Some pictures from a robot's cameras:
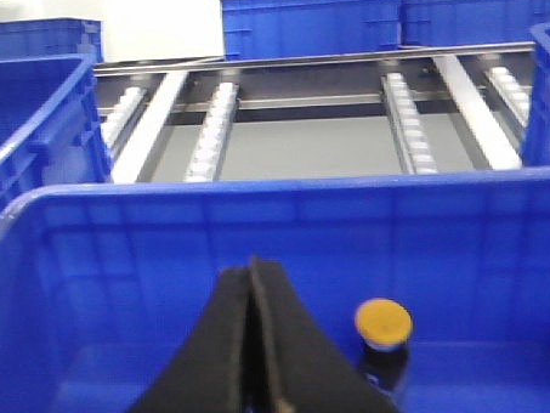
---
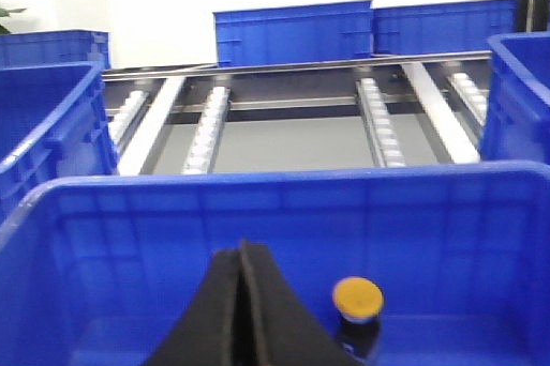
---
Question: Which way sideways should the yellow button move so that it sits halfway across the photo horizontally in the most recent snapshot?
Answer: Left

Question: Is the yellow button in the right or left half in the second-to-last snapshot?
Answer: Right

